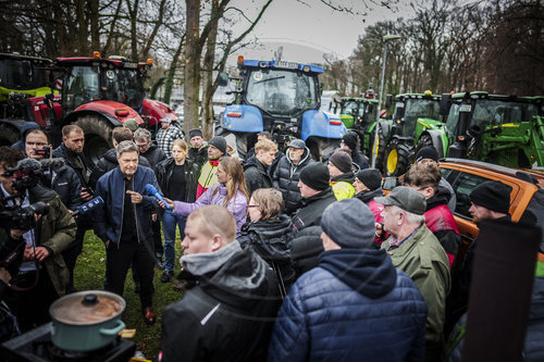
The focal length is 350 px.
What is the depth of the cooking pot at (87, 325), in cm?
146.8
